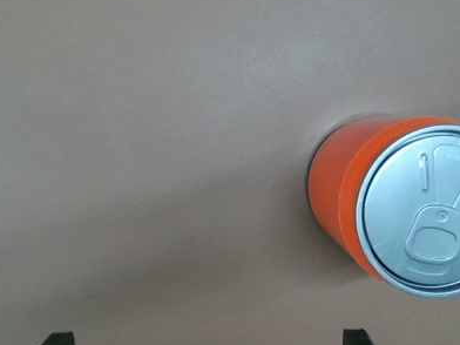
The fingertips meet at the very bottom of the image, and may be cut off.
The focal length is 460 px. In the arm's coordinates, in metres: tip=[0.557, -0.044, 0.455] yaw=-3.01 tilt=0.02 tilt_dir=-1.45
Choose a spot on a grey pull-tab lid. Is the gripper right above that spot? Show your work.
Grey pull-tab lid: at (440, 210)
Spot straight below the gripper: (228, 181)
Offset right in the picture ≈ 0.203 m
Offset up in the picture ≈ -0.005 m
Picture right, in the arm's axes = (cos(yaw), sin(yaw)) = (cos(-3.01), sin(-3.01)) = (-0.991, -0.131)
Picture up, in the arm's axes = (-sin(yaw), cos(yaw)) = (0.131, -0.991)
Move = offset right × picture right + offset up × picture up = 0.203 × (-0.991, -0.131) + (-0.005) × (0.131, -0.991) = (-0.202, -0.022) m
New position = tip + move = (0.557, -0.044) + (-0.202, -0.022) = (0.355, -0.066) m
Distance to move = √((-0.202)² + (-0.022)²) = 0.203 m
Lined up (within 0.02 m)? 0.203 ≥ 0.02, so no
